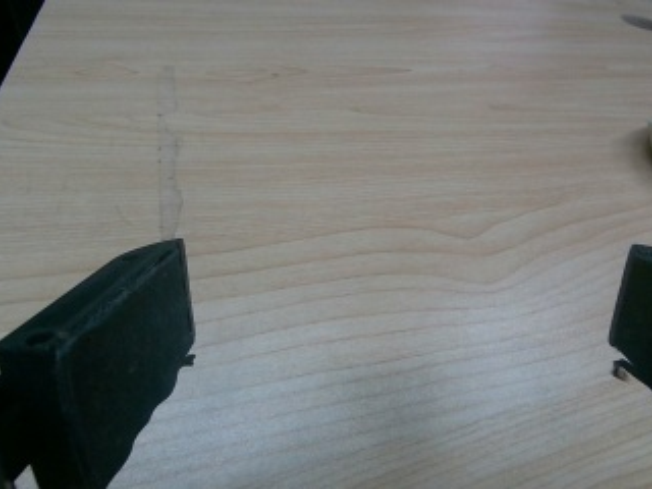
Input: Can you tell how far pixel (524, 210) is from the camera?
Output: 0.203 meters
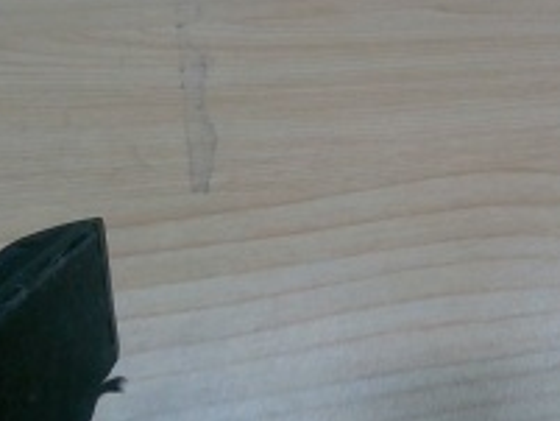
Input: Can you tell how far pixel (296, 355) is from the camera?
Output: 0.137 meters
